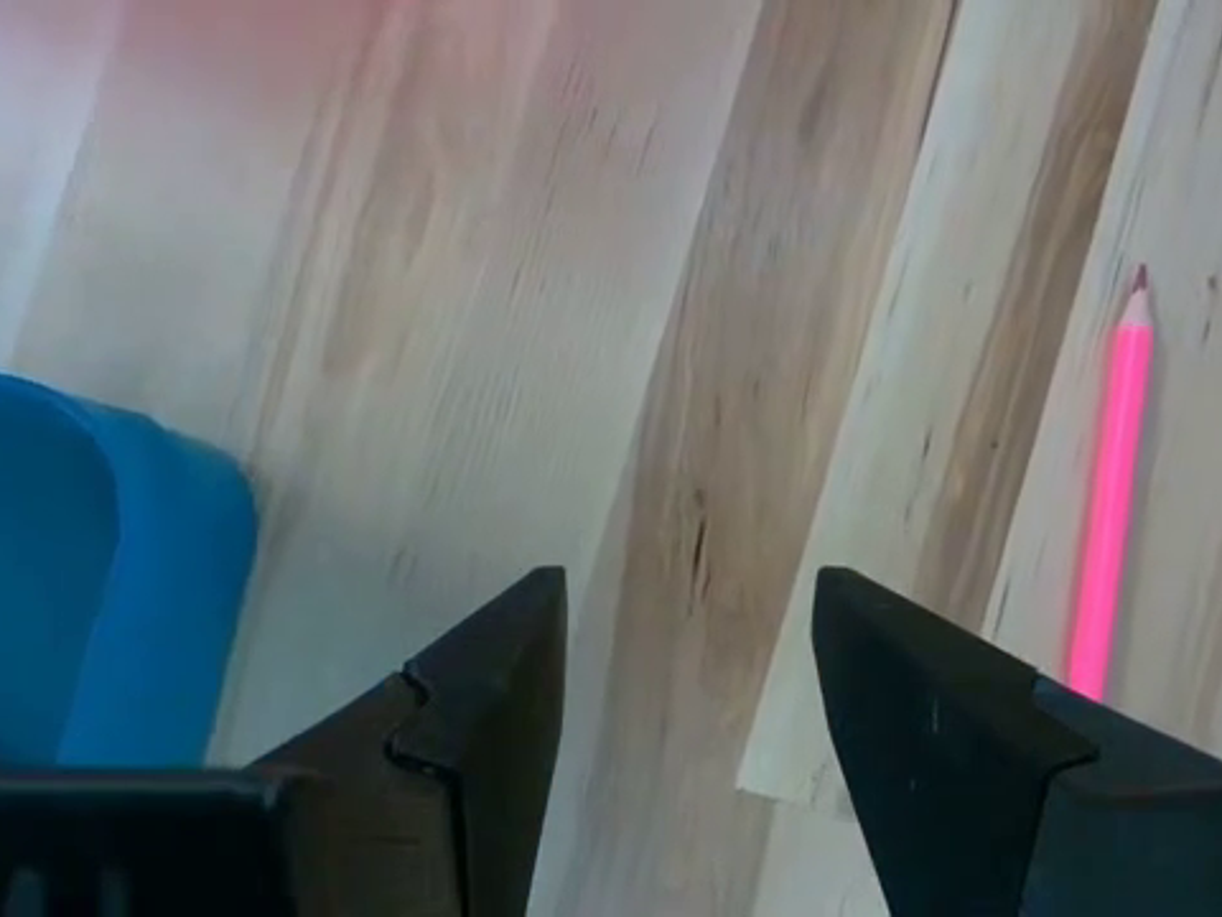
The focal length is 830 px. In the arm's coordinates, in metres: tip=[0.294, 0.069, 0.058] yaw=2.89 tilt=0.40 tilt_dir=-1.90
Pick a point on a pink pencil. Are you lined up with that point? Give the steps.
Pink pencil: at (1136, 332)
Where the gripper would land: (666, 568)
Error right in the image ≈ 0.108 m
Error up in the image ≈ 0.053 m
Image right, in the arm's axes = (cos(yaw), sin(yaw)) = (cos(2.89), sin(2.89)) = (-0.969, 0.249)
Image up, in the arm's axes = (-sin(yaw), cos(yaw)) = (-0.249, -0.969)
Move = error right * image right + error up * image up = 0.108 * (-0.969, 0.249) + 0.053 * (-0.249, -0.969) = (-0.118, -0.024) m
New position = tip + move = (0.294, 0.069) + (-0.118, -0.024) = (0.176, 0.045) m
Distance to move = sqrt((-0.118)^2 + (-0.024)^2) = 0.120 m
Lined up (within 0.02 m)? 0.120 >= 0.02, so no
